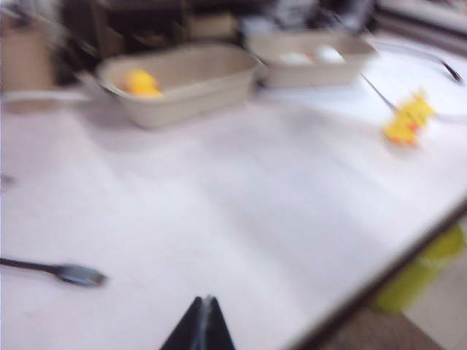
Can you tell me the distance from the gripper's fingers to the plug at (73, 274) (cm)? Use a full sentence.
Answer:
The plug at (73, 274) is located 16.2 cm from the end effector's fingertips.
